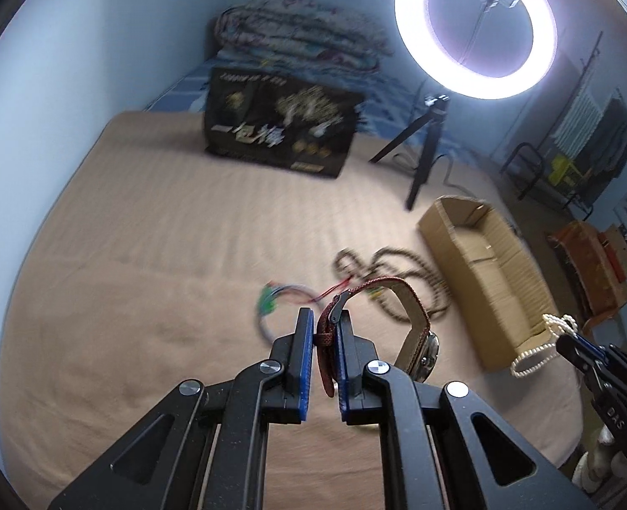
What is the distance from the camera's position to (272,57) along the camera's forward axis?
31.84 inches

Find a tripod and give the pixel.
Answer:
(427, 145)

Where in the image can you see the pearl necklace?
(535,351)

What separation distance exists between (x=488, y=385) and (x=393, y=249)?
0.766 feet

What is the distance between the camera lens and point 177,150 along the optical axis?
0.367 meters

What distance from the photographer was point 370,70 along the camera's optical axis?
2.938 feet

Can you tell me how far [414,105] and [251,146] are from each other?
904 mm

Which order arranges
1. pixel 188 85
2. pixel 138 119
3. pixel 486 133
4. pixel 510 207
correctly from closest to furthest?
1. pixel 138 119
2. pixel 188 85
3. pixel 510 207
4. pixel 486 133

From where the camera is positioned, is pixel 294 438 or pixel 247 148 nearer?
pixel 294 438

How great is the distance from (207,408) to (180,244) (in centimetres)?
25.3

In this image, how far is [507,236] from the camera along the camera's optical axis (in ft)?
1.192

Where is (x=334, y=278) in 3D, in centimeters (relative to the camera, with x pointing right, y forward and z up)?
(2.4, 29.6, -2.7)

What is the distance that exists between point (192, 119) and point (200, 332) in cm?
42.8

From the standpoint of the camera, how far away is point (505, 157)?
1730 mm

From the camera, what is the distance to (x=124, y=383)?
0.562 ft

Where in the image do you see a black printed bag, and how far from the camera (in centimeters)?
[279, 124], 35.0 centimeters

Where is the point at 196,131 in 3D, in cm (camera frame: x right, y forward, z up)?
(-21.9, 40.8, 22.9)

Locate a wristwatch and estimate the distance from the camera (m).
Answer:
[417,318], 0.117 m

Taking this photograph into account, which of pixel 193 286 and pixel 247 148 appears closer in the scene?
pixel 193 286

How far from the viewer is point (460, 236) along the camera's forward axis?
396mm

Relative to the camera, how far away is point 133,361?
0.187 m
